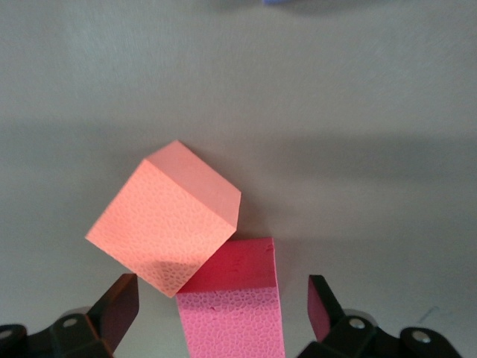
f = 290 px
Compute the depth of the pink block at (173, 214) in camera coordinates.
148 mm
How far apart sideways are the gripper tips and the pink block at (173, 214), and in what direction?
24 mm to the left
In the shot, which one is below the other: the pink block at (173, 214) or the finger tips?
the finger tips
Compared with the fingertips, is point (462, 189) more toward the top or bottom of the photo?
top
